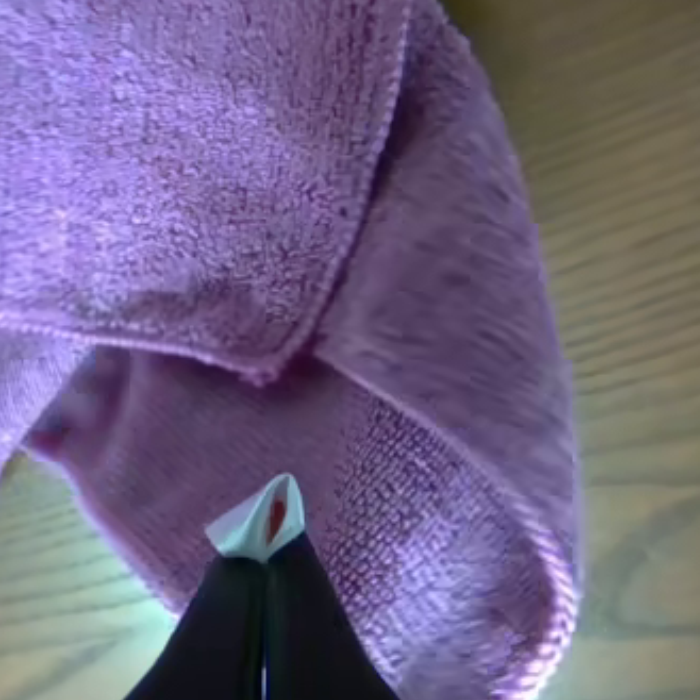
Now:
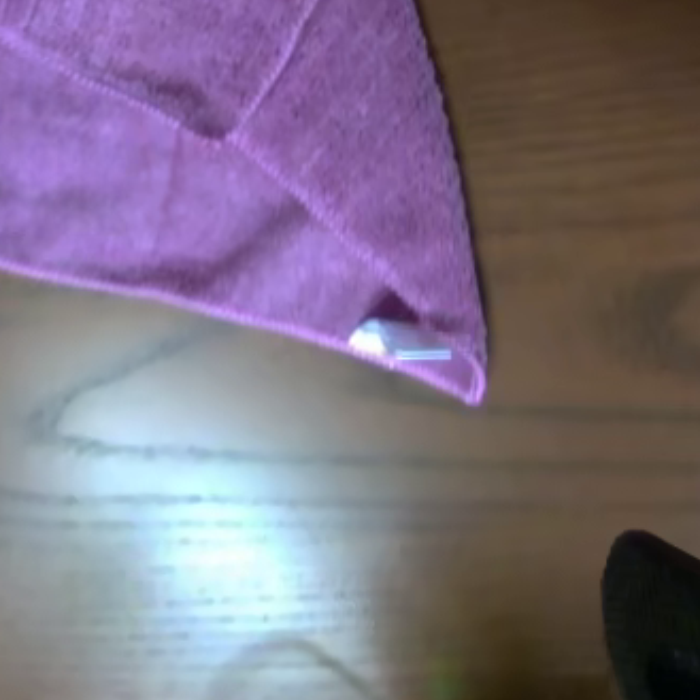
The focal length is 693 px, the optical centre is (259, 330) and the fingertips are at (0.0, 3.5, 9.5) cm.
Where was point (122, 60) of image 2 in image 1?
[131, 295]
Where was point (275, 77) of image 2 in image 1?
[348, 249]
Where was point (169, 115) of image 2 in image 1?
[196, 348]
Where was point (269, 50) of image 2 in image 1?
[329, 214]
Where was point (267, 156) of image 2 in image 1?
[352, 356]
